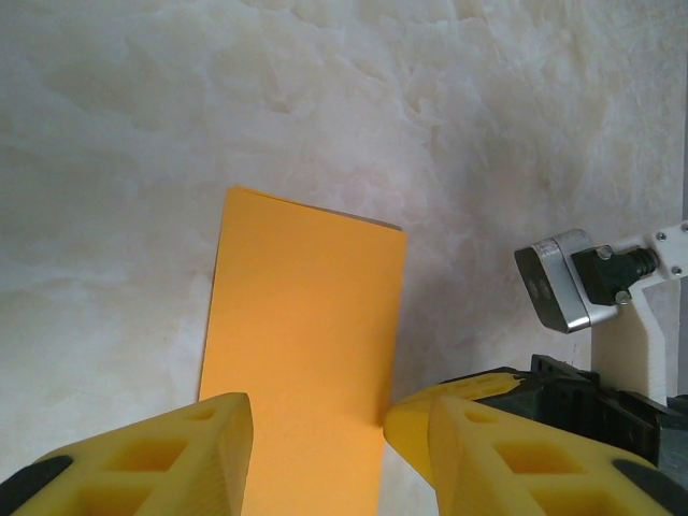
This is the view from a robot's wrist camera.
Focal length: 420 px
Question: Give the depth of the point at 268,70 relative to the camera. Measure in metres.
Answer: About 0.176 metres

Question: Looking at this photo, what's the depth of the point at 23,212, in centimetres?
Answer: About 12.5 centimetres

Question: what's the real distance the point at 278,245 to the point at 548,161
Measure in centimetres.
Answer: About 25.1 centimetres

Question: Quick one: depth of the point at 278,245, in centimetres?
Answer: About 17.9 centimetres

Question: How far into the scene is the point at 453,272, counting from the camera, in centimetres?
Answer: About 25.3 centimetres

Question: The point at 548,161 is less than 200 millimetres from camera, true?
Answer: No

